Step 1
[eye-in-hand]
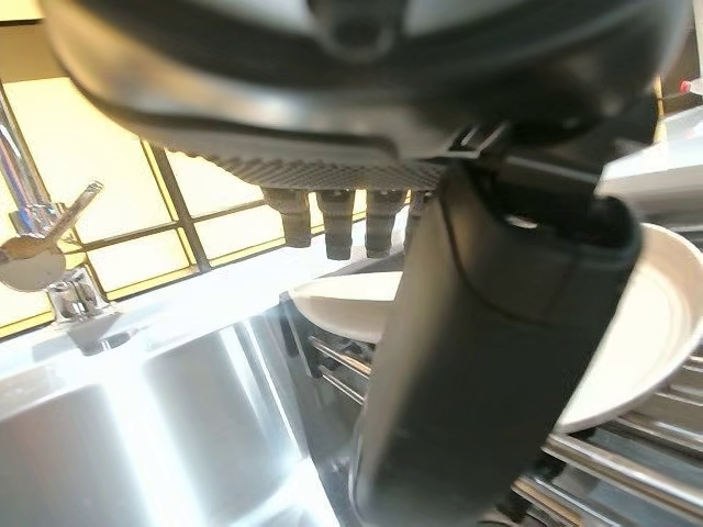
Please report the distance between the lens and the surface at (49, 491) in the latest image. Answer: 25.9 centimetres.
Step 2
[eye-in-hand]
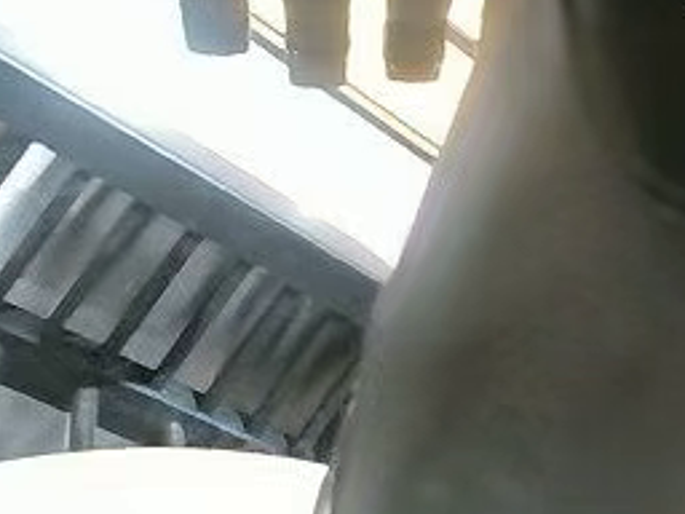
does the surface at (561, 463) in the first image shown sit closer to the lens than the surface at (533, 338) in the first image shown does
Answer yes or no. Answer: No.
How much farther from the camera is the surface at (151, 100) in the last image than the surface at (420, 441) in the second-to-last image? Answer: 21.7 centimetres.
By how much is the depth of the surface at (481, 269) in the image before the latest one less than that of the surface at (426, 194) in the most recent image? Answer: 2.5 centimetres.
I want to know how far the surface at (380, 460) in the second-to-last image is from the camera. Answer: 7.3 centimetres.
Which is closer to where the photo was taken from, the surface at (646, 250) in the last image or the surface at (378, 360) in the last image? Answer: The surface at (646, 250) in the last image.
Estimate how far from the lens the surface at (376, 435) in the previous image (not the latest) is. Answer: 7.4 centimetres.
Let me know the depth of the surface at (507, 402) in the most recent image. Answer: 7.1 centimetres.
